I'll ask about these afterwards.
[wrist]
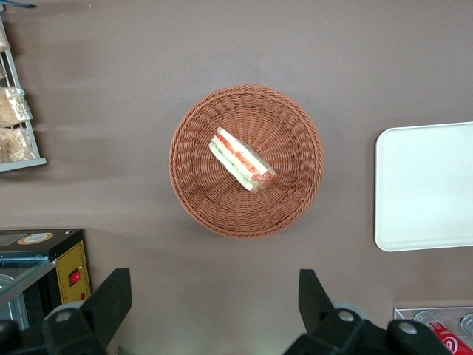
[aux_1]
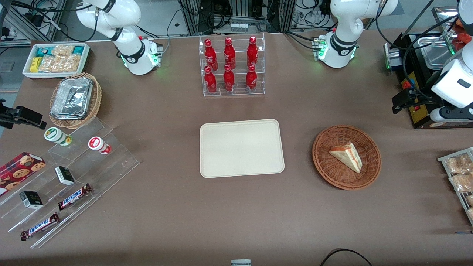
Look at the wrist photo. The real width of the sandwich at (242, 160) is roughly 5.4 cm.
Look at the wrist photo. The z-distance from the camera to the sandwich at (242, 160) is 49.1 cm.
